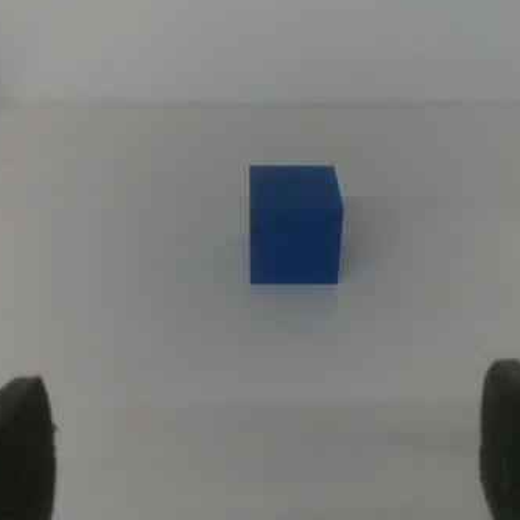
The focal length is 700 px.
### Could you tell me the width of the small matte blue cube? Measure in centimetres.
4.9 cm

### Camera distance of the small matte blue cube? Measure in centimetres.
37.0 cm

